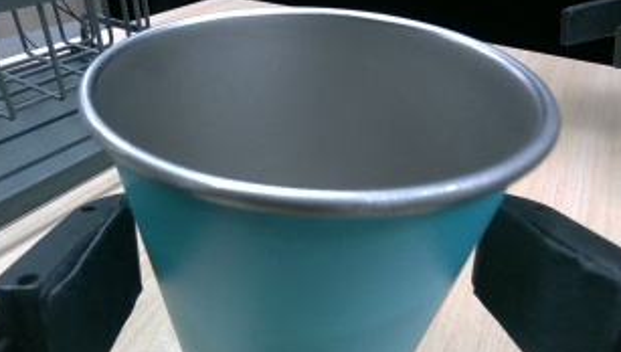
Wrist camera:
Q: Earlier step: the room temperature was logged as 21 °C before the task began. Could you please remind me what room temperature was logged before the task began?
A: 21 °C
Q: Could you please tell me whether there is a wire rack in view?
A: Yes, there is.
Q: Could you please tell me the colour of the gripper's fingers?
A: Black
Q: How much distance separates the camera from point column 617, row 81? I need it in inches.
A: 15.9 in
Q: am i right that point column 233, row 274 is further from camera than point column 43, row 116
A: no
Q: The cup located at column 320, row 225 is how far from the camera? I need it in inches.
A: 1.9 in
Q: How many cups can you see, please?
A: One
Q: I want the one farther from the camera, point column 462, row 334 or point column 383, row 148.
A: point column 462, row 334
